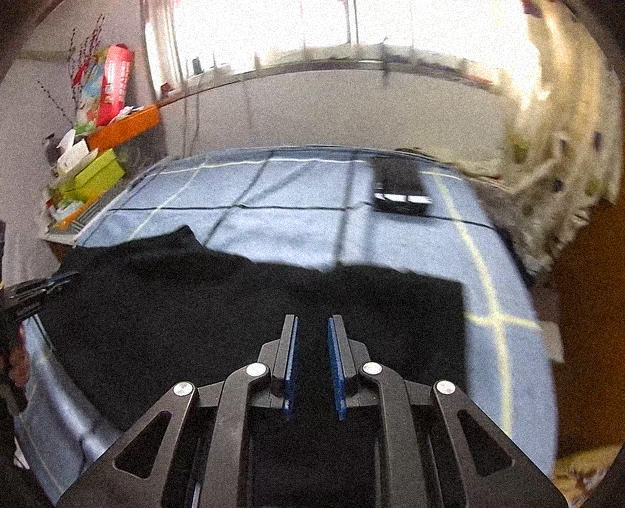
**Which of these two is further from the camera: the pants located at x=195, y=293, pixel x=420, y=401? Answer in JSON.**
{"estimate": "pants located at x=195, y=293"}

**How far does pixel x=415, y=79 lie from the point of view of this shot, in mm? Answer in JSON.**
{"estimate_mm": 420}

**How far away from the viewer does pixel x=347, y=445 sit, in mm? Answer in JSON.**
{"estimate_mm": 103}

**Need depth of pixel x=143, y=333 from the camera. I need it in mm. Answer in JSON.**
{"estimate_mm": 169}

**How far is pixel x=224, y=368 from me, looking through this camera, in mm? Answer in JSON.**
{"estimate_mm": 147}

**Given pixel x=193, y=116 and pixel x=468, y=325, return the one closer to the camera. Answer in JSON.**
{"estimate": "pixel x=468, y=325"}

